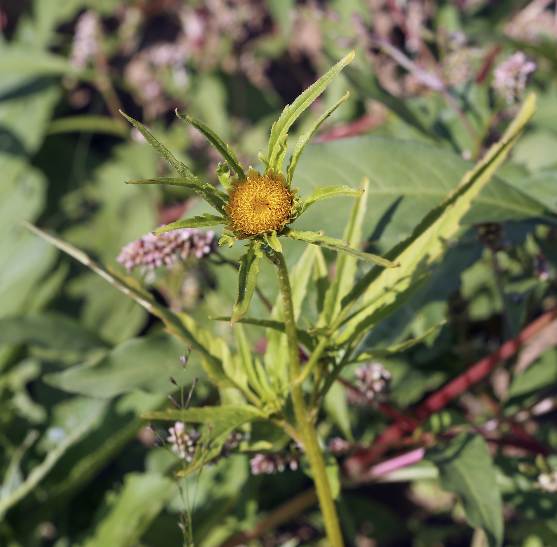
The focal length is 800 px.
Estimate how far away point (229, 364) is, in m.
0.177
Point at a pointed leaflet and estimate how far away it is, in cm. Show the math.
Pixel: (430, 232)
Endpoints: (337, 341), (534, 96)
Size in the image = √((534 − 337)² + (341 − 96)²) = 314 px
Physical size ≈ 6.6 cm
Depth = focal length × physical size / size in the image = 800 × 6.6 / 314 = 16.8 cm
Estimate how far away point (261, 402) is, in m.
0.173
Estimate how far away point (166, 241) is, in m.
0.188
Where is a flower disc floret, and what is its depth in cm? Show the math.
Pixel: (259, 204)
Endpoints: (229, 229), (285, 184)
Size in the image = √((285 − 229)² + (229 − 184)²) = 72 px
Physical size ≈ 1.2 cm
Depth = focal length × physical size / size in the image = 800 × 1.2 / 72 = 13.3 cm
